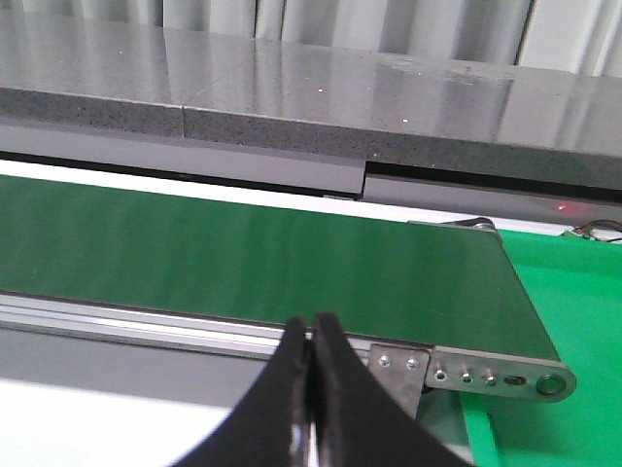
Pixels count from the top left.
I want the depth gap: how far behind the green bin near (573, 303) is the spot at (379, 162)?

~0.147 metres

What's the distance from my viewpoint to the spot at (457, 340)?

~0.278 metres

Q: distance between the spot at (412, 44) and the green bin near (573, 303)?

~0.804 metres

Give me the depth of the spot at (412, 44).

~1.086 metres

